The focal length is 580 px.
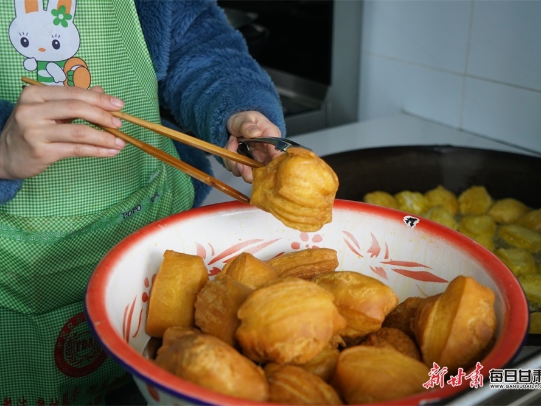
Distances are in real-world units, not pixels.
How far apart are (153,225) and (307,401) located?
0.27 m

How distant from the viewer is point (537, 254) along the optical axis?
108cm

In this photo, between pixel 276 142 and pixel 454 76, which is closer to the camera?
pixel 276 142

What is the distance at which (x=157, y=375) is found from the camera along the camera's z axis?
41 centimetres

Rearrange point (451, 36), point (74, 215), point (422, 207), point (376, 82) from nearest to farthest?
1. point (74, 215)
2. point (422, 207)
3. point (451, 36)
4. point (376, 82)

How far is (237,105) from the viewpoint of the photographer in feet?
2.98

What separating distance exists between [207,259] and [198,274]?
0.09m

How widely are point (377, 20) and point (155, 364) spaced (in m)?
1.40

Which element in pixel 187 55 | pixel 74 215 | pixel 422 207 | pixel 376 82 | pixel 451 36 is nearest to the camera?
pixel 74 215

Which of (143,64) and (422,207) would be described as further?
(422,207)

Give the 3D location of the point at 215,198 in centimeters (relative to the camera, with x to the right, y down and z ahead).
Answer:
(-11, -1, 119)

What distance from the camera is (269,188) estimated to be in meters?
0.62

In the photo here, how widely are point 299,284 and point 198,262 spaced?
132 mm

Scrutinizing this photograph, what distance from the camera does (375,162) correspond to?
122 cm

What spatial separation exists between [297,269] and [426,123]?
103 cm

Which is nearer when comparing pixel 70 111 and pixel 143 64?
pixel 70 111

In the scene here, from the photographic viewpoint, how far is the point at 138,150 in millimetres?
912

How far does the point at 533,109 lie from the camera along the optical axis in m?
1.29

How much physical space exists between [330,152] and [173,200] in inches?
18.5

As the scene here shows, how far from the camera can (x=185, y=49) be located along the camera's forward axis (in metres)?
1.04

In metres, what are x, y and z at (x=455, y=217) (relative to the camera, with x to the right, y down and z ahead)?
(0.38, 0.03, 1.21)

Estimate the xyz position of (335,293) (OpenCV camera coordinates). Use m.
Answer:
(0.06, 0.08, 0.54)

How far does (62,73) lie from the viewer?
81cm
